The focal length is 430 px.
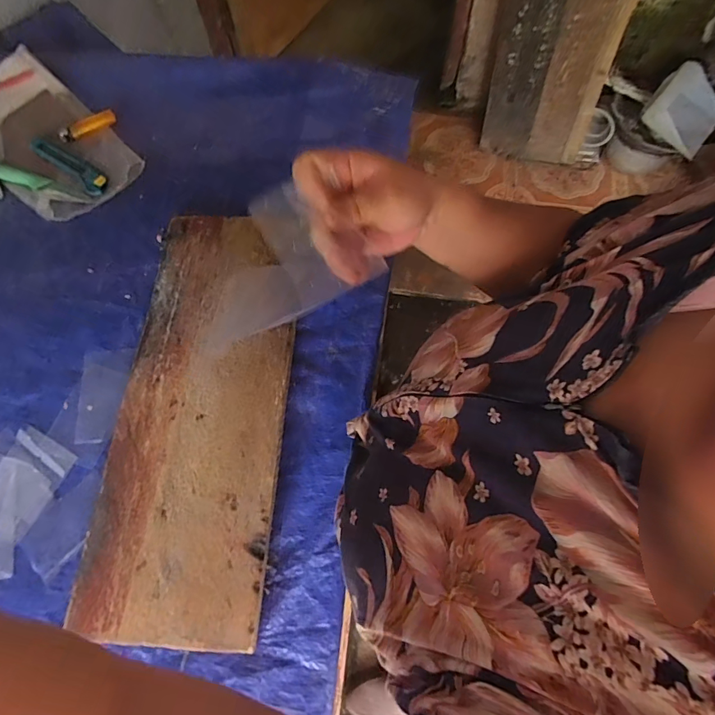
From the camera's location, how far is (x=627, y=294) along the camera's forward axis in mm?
238

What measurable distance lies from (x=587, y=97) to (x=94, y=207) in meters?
1.554

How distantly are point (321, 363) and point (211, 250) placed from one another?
20.6 cm

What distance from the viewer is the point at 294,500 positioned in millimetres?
460

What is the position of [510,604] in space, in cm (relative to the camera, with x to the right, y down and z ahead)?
(7.1, 11.4, 19.7)

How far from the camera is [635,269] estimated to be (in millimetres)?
245

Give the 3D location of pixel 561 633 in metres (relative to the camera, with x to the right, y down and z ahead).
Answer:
(0.083, 0.112, 0.175)

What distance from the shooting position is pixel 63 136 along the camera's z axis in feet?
2.032

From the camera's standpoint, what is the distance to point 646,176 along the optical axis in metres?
1.566

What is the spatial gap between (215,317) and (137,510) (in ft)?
0.733

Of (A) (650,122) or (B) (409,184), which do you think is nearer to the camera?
(B) (409,184)

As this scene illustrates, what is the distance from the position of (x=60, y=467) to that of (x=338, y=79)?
64.6 cm

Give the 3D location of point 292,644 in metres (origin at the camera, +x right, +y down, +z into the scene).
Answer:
(-0.064, 0.279, 0.417)

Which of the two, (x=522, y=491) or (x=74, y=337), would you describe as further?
(x=74, y=337)

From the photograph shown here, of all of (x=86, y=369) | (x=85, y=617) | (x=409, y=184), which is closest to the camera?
(x=409, y=184)

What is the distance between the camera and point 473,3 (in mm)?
1290

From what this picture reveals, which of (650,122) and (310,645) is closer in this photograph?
(310,645)

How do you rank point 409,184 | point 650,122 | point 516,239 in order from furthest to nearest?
point 650,122, point 516,239, point 409,184

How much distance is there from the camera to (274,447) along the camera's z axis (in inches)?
18.32

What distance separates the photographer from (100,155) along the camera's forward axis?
1.981ft

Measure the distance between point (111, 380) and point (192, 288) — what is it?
0.477ft

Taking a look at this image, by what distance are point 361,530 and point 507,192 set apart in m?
1.608

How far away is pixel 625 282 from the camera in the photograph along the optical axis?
0.808ft
